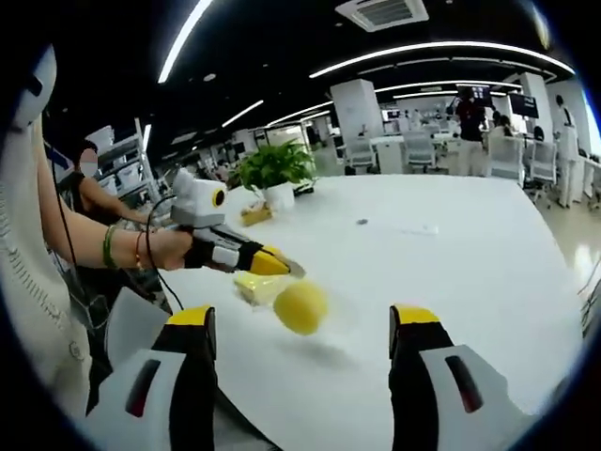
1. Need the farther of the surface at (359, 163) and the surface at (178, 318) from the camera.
the surface at (359, 163)
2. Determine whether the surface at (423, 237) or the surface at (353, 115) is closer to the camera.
the surface at (423, 237)
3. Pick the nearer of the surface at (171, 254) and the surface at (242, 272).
the surface at (171, 254)
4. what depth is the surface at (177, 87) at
93.7 inches
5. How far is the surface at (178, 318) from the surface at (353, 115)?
234.1 inches
